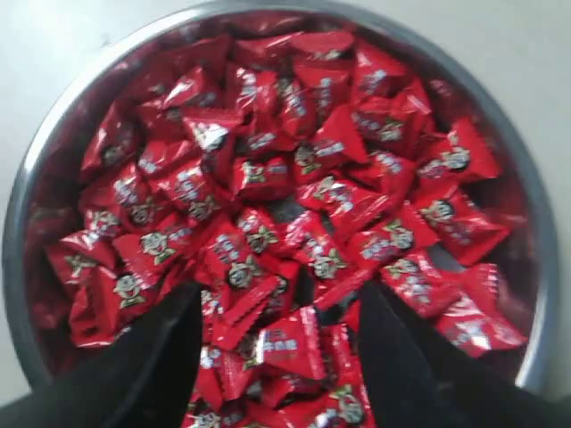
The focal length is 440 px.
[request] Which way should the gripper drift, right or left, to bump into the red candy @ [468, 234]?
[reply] right
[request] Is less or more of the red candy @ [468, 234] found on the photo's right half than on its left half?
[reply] more
